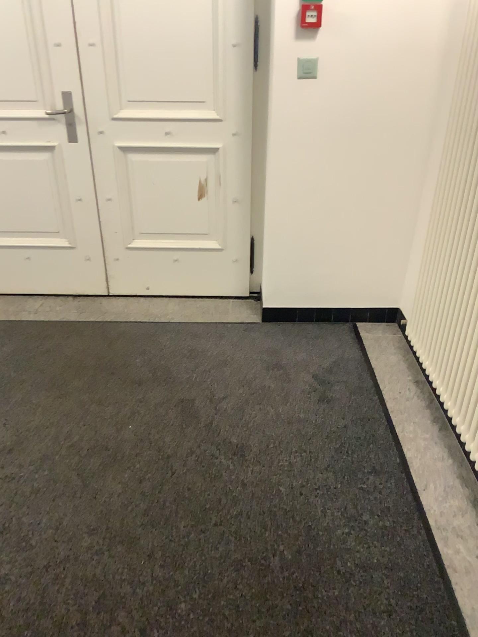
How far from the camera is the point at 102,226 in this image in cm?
300

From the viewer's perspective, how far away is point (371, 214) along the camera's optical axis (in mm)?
2662

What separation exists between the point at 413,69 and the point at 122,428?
2.00 metres

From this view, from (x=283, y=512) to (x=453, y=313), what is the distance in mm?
959

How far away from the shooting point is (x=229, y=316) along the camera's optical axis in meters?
3.01

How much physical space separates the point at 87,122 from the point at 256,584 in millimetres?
2299

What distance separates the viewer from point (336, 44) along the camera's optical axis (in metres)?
2.30

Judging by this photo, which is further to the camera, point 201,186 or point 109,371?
point 201,186

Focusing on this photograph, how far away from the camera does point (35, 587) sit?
1.54m

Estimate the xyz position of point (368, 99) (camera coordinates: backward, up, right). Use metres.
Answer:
(-2.40, 0.96, 0.59)

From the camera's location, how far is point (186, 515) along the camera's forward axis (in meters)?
1.77

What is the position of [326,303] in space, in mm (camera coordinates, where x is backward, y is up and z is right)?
(-2938, 44, 489)

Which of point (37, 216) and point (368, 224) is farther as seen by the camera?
point (37, 216)

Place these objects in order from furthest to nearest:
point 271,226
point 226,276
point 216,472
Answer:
point 226,276, point 271,226, point 216,472

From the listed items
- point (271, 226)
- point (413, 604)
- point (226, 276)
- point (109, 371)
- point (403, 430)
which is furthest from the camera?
point (226, 276)

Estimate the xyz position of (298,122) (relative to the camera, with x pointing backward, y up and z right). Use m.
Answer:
(-2.44, 0.88, 0.28)

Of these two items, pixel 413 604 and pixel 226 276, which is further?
pixel 226 276

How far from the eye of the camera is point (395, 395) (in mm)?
2350

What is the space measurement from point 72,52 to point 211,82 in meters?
0.69

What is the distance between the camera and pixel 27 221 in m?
3.01

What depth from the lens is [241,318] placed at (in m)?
2.99

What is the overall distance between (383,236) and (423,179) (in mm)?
345

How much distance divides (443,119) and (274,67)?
781 mm
